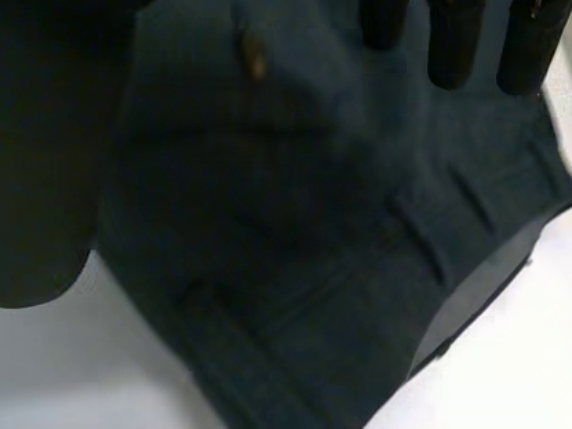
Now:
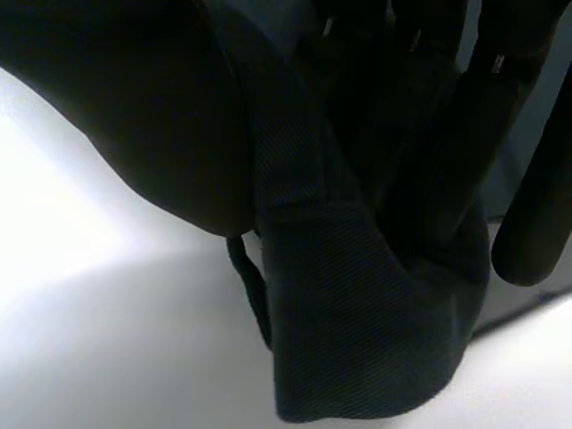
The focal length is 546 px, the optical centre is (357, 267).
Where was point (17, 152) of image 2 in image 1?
out of view
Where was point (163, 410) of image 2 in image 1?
out of view
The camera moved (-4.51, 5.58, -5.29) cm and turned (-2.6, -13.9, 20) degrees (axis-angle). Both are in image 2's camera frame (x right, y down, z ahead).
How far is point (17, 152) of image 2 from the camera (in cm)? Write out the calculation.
Match in image 1: out of view, so can't triangulate
Depth by eye ≈ 18.7 cm
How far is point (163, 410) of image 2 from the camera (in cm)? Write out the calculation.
Match in image 1: out of view, so can't triangulate
Depth by eye ≈ 16.3 cm
